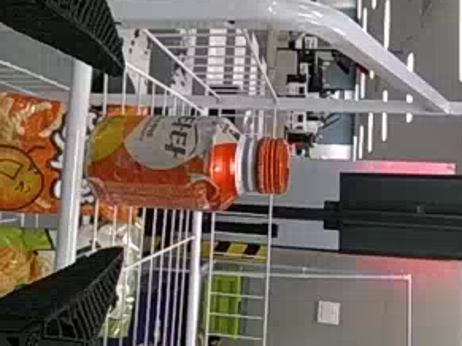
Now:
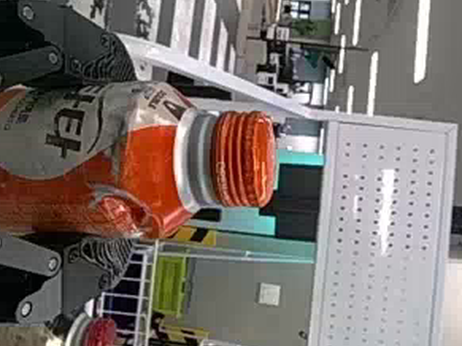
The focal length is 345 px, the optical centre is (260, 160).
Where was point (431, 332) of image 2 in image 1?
out of view
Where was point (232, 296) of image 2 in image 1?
[289, 315]
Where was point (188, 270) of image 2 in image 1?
[243, 289]
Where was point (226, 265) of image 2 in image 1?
[281, 283]
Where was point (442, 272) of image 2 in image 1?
out of view
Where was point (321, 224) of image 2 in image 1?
out of view
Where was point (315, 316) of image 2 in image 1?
out of view
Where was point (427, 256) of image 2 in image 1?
out of view
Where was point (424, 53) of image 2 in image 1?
out of view
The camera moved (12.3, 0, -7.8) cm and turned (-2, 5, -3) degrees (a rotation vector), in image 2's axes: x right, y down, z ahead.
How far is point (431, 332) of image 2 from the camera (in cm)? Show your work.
Match in image 1: out of view, so can't triangulate
Depth: about 50.4 cm
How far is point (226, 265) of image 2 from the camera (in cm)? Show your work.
Match in image 1: (281, 283)
Lens distortion: small
With the camera's turn undone = (281, 283) rotated by (2, -5, 3) degrees = (245, 270)
Shift in x = 245 - 226 = 19 px
Pixels from centre = 245 - 260 = -15 px
Depth = (focal length * move right - pixels from centre * move ahead) / shift = (345 * 12.3 - (-15) * (-7.8)) / 19 = (4243.5 - 117) / 19 = 4126.5 / 19 = 217.2 cm
